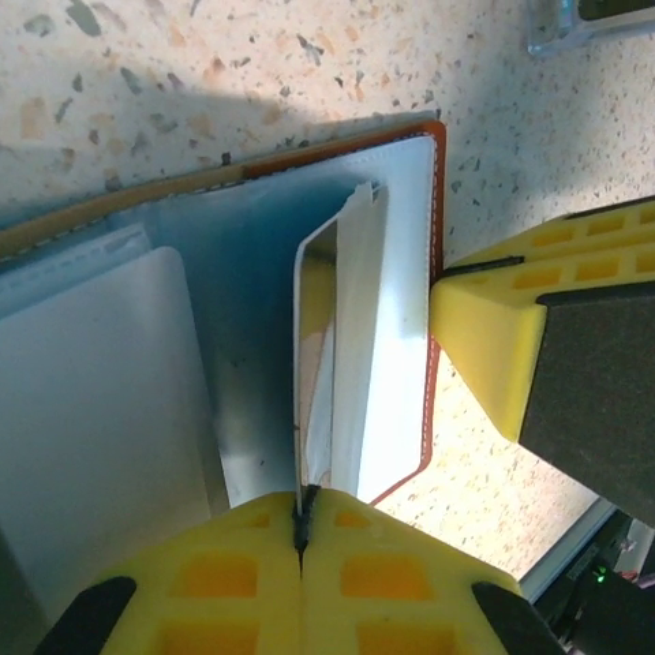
the open card holder located at x=397, y=273 relative to gripper (centimeters; positive means right and up and forward) = (+2, +3, +5)
fingertip-to-thin white sheet located at x=322, y=355 displacement (centimeters; positive means right and up and forward) = (+0, +3, +1)
the pale card located at x=63, y=410 left/right of gripper = left
the pale card located at x=63, y=410 z-depth (centimeters) = 8
Gripper-view vertical move to the pale card located at x=63, y=410 = up
